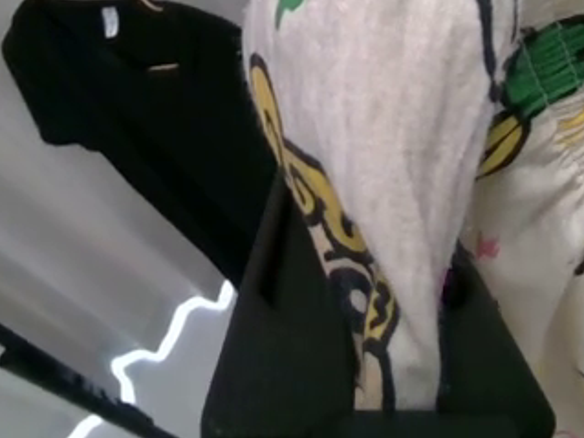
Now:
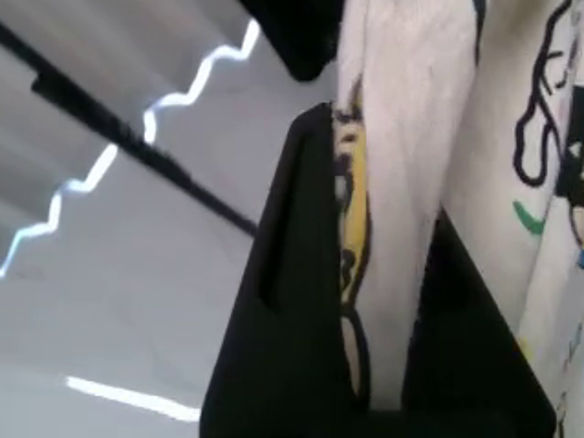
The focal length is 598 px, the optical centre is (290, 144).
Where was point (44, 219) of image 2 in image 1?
out of view
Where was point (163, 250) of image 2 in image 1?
out of view
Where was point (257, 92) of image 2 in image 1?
hidden
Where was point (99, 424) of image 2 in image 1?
out of view
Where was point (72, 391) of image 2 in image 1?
out of view
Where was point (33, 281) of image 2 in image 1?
out of view
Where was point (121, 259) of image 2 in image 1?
out of view
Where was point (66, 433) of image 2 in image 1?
out of view
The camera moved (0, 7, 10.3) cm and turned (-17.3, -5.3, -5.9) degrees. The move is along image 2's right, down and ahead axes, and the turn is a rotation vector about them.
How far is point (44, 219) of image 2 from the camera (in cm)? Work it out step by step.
Match in image 1: out of view, so can't triangulate
Estimated depth: about 159.1 cm
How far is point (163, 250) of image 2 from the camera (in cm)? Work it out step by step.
Match in image 1: out of view, so can't triangulate
Estimated depth: about 145.6 cm
